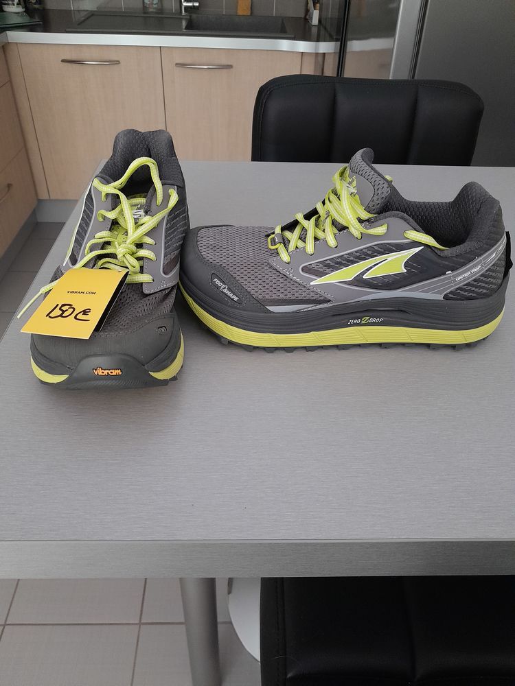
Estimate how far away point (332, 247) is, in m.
0.40
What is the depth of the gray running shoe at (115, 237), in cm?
47.2
